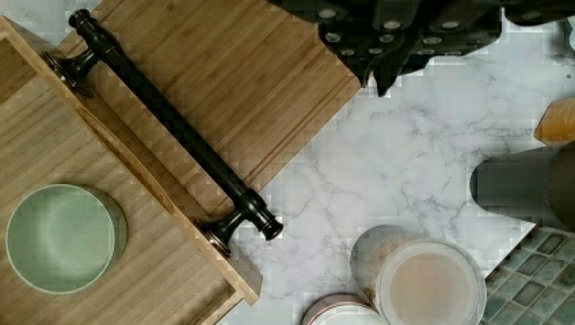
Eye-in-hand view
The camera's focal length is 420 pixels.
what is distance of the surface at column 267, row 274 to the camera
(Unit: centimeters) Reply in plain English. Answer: Approximately 52.2 cm.
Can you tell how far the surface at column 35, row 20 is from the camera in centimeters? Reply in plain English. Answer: About 51.5 cm from the camera.
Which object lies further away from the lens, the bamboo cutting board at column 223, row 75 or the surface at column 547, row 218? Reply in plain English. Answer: The bamboo cutting board at column 223, row 75 lies farther out.
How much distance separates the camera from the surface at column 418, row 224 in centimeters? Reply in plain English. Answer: It's about 53.5 cm away.
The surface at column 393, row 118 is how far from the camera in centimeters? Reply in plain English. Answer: Roughly 53.8 cm.
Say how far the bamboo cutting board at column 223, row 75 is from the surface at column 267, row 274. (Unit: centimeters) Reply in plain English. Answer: Around 25.4 cm, point to point.
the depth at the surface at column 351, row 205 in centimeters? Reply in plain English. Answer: Roughly 53.2 cm.
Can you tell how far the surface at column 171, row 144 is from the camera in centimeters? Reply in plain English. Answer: The surface at column 171, row 144 sits about 50.2 cm away.
